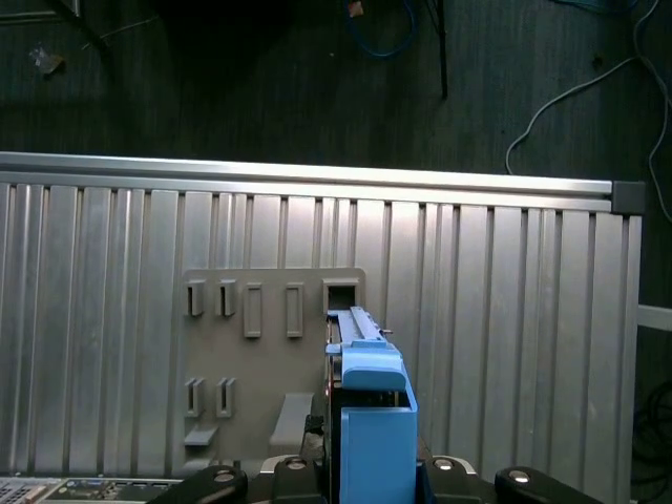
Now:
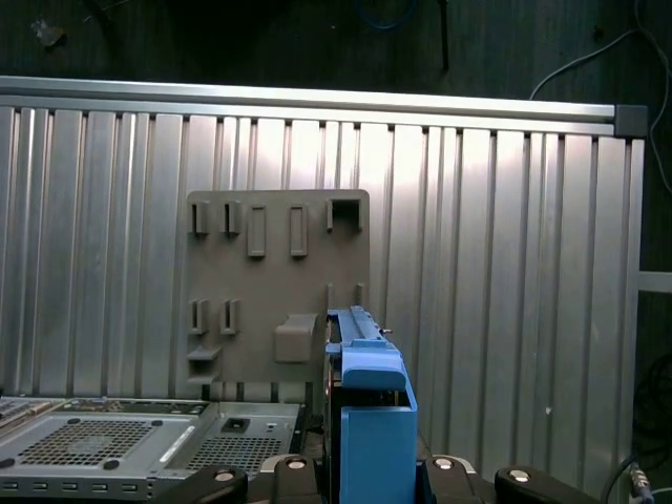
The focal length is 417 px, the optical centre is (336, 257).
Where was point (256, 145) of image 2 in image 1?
[252, 221]
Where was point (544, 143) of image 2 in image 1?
[541, 219]
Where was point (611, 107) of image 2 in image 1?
[608, 183]
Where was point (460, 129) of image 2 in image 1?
[457, 205]
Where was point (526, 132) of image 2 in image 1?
[523, 208]
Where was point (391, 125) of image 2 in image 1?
[387, 201]
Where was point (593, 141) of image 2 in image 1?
[591, 216]
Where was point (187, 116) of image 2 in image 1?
[183, 191]
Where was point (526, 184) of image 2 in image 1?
[523, 260]
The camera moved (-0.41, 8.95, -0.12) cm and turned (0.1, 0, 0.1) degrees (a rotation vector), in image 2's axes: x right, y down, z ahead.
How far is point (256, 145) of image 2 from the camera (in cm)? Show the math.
In image 1: (252, 221)
Lens distortion: small
Corrected for the turn = (252, 221) rotated by (-0.1, 0, -0.1) degrees = (252, 222)
Disparity in y = 222 - 145 = 77 px
Pixels from centre = 222 - 257 = -35 px
Depth = (focal length * move down - pixels from centre * move ahead) / disparity = (417 * 8.95 - (-35) * (-0.12)) / 77 = (3732.15 - 4.2) / 77 = 3727.95 / 77 = 48.4 cm
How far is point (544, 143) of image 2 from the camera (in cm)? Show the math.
In image 1: (541, 219)
Lens distortion: small
Corrected for the turn = (541, 219) rotated by (-0.1, 0, -0.1) degrees = (541, 219)
Disparity in y = 219 - 143 = 76 px
Pixels from centre = 219 - 257 = -38 px
Depth = (focal length * move down - pixels from centre * move ahead) / disparity = (417 * 8.95 - (-38) * (-0.12)) / 76 = (3732.15 - 4.56) / 76 = 3727.59 / 76 = 49.0 cm
